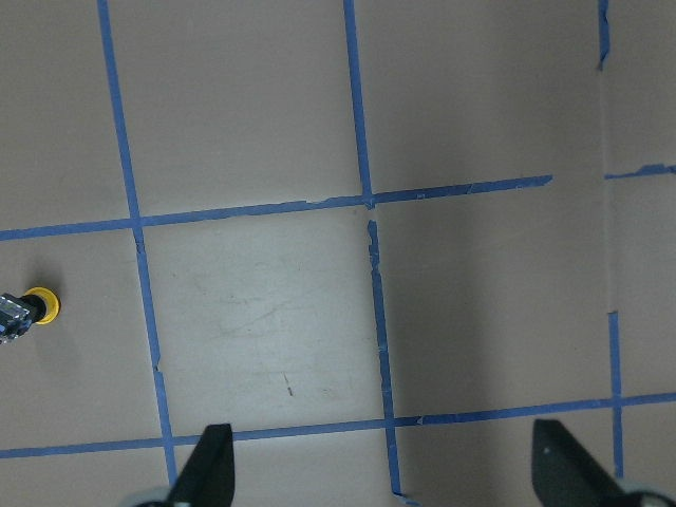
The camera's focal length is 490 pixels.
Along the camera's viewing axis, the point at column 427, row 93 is 484 mm out.
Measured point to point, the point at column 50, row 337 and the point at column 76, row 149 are 201 mm apart.
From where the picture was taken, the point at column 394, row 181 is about 494 mm away.
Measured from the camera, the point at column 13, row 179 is 501 mm away.
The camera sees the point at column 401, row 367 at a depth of 517 mm.
